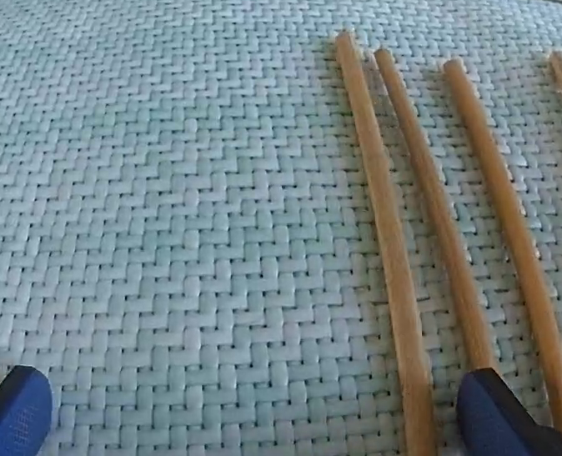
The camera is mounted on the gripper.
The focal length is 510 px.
depth check: pixel (113, 320) beyond pixel (403, 29)? Return a boolean.
Answer:
false
How far away from the viewer does pixel (549, 57) sit? Reply in plain English.
Answer:
From the lens, pixel (549, 57) is about 18.5 cm away.
Estimate the distance that separates pixel (109, 214) and pixel (62, 423). Reply in plain English.
Answer:
distance from pixel (109, 214) to pixel (62, 423) is roughly 5.9 cm
